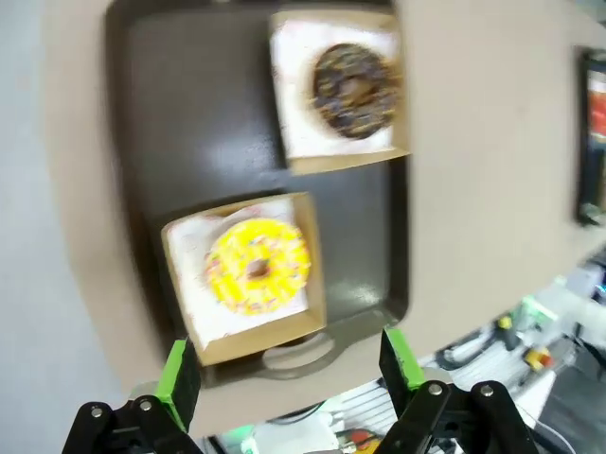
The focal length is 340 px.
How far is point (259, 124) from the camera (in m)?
0.31
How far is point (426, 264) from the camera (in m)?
0.43
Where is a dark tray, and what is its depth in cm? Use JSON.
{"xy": [196, 128], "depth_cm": 29.0}
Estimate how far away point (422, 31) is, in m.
0.34
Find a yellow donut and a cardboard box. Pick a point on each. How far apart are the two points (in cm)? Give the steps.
Yellow donut: at (258, 264), depth ~ 31.3 cm
Cardboard box: at (285, 330), depth ~ 34.7 cm
Offset in the image plane ~ 7.7 cm
Depth offset = 34.7 - 31.3 = 3.4 cm
Total distance = sqrt(offset in the image plane**2 + depth offset**2) = sqrt(7.7**2 + 3.4**2) = 8.4 cm
